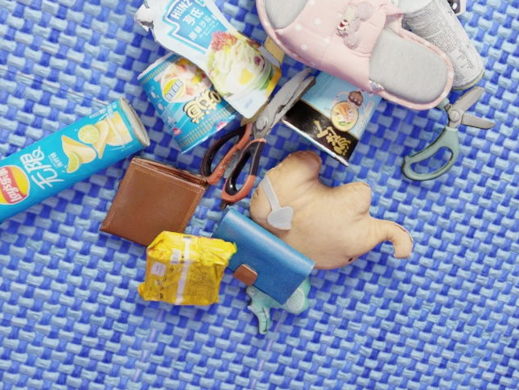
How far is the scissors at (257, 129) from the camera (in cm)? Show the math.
Edges: (304, 68), (223, 209)
Actual size across the view: about 20.1 cm
Size in pixels = sqrt((304 - 223)^2 + (209 - 68)^2) = 163 px
Focal length: about 740 px
Distance = focal length * actual size / size in pixels = 740 * 20.1 / 163 = 91.3 cm
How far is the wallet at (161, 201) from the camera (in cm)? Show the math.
Edges: (172, 166), (137, 244)
Actual size across the view: about 10.9 cm
Size in pixels = sqrt((172 - 137)^2 + (244 - 166)^2) = 85 px
Distance = focal length * actual size / size in pixels = 740 * 10.9 / 85 = 94.9 cm
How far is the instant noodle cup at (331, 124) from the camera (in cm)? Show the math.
Edges: (293, 105), (360, 138)
Actual size across the view: about 9.6 cm
Size in pixels = sqrt((360 - 293)^2 + (138 - 105)^2) = 75 px
Distance = focal length * actual size / size in pixels = 740 * 9.6 / 75 = 94.7 cm
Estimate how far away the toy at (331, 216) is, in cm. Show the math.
Edges: (278, 163), (405, 258)
Actual size across the view: about 21.2 cm
Size in pixels = sqrt((405 - 278)^2 + (258 - 163)^2) = 159 px
Distance = focal length * actual size / size in pixels = 740 * 21.2 / 159 = 98.7 cm
